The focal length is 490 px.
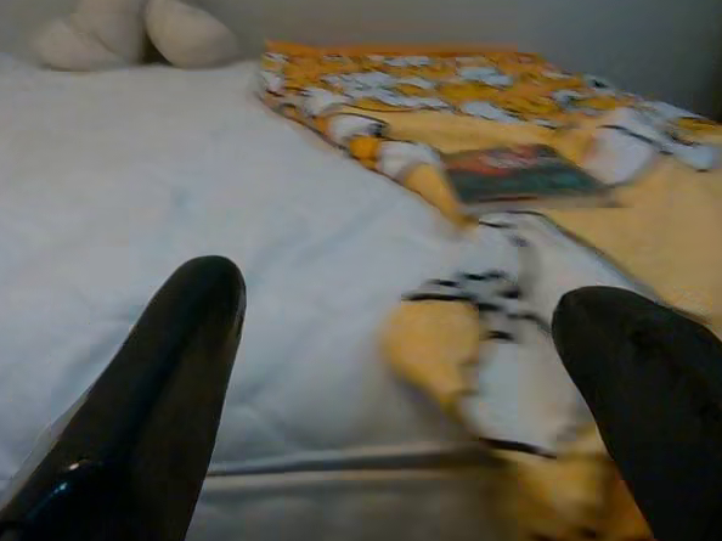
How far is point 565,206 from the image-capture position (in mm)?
413

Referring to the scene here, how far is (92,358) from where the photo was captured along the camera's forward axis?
34.8 cm

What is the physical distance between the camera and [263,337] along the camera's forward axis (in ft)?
1.18

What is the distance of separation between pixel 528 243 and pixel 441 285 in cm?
8.2

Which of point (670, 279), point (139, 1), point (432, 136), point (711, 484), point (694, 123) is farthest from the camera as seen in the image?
point (139, 1)

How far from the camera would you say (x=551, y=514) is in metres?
0.27

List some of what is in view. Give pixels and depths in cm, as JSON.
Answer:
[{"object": "dark book", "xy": [520, 172], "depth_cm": 50.7}]

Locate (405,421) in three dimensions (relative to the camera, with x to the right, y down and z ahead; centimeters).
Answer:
(3.0, 10.3, 33.9)

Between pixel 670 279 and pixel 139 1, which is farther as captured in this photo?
pixel 139 1

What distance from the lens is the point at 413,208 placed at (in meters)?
0.51

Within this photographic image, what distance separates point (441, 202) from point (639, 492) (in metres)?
0.43

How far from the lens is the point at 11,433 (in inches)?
12.65

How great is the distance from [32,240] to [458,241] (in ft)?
1.27

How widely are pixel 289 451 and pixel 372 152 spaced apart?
1.281ft

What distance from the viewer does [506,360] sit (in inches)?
12.74

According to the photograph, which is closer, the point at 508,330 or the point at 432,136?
the point at 508,330

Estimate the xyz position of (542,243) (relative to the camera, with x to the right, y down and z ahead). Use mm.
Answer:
(140, -21, 378)

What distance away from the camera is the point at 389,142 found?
2.024 feet
